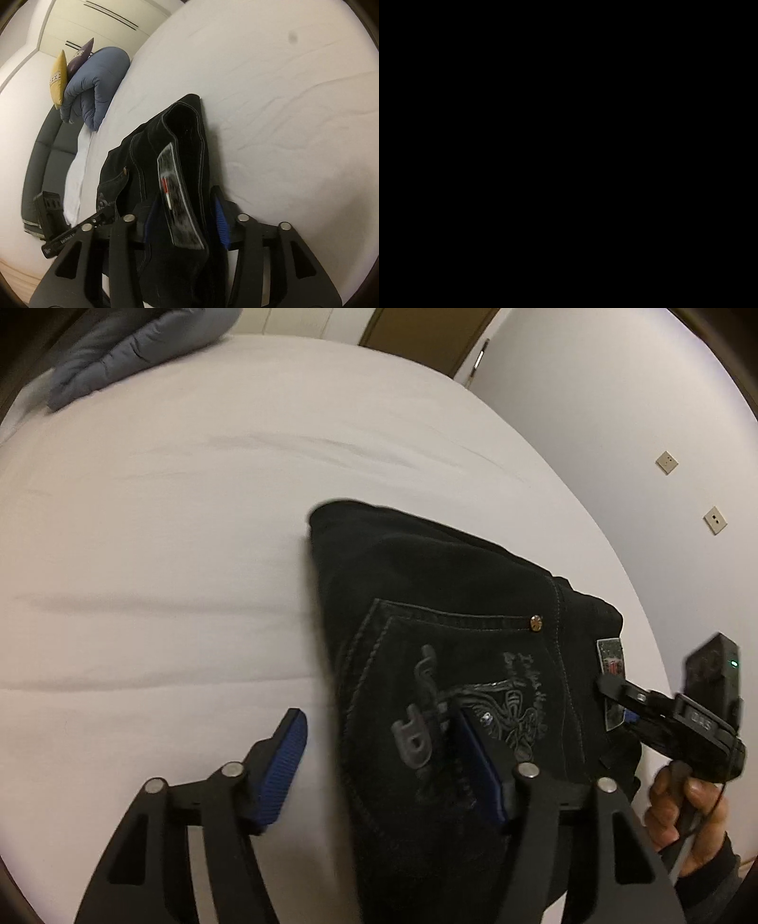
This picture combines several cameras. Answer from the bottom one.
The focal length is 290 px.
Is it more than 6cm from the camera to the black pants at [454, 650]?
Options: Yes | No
Yes
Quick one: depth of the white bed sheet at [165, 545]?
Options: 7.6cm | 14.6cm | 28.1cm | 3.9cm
14.6cm
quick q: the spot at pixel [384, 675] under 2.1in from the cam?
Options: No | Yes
No
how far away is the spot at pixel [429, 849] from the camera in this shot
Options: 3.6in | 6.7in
3.6in
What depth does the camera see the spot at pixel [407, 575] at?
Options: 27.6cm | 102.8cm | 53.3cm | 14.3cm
14.3cm
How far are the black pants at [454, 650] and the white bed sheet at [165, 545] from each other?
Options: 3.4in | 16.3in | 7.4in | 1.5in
7.4in
